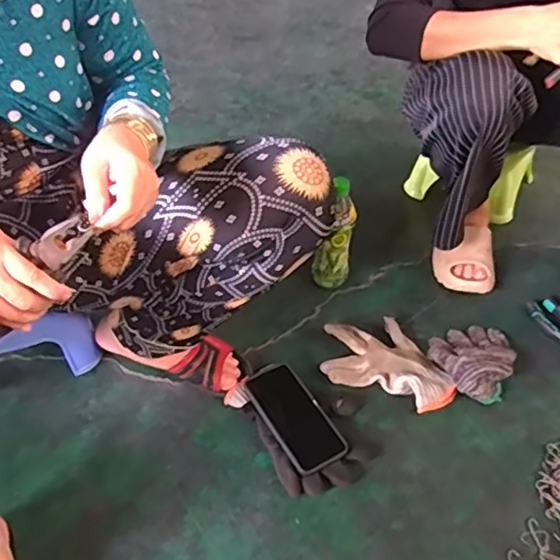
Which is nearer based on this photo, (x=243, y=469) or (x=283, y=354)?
(x=243, y=469)

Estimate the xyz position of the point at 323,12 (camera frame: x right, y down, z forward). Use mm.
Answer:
(147, -906, 2020)

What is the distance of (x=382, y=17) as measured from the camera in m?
0.924

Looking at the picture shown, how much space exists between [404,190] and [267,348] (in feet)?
1.772

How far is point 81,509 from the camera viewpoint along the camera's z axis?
31.13 inches

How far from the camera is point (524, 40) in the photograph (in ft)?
2.674

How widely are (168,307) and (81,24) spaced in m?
0.363

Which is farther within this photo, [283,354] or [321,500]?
[283,354]

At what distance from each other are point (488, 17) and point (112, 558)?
0.882 meters

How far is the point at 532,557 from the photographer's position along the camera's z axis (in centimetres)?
76.6

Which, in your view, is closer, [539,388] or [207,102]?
[539,388]

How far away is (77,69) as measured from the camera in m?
0.693

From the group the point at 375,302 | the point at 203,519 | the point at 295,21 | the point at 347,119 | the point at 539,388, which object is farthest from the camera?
the point at 295,21

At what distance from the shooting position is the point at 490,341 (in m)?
0.991

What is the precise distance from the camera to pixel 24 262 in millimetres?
546

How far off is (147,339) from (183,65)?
3.593 feet

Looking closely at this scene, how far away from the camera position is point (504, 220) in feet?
4.058

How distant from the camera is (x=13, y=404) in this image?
2.951 feet

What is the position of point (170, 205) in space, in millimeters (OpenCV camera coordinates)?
(-129, -88, 703)

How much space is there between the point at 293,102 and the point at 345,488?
3.630ft

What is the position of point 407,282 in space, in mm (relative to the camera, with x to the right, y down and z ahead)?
(240, 4, 1117)

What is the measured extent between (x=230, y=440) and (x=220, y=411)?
0.050 m

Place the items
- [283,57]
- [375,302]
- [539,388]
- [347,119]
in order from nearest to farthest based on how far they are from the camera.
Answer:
[539,388] < [375,302] < [347,119] < [283,57]
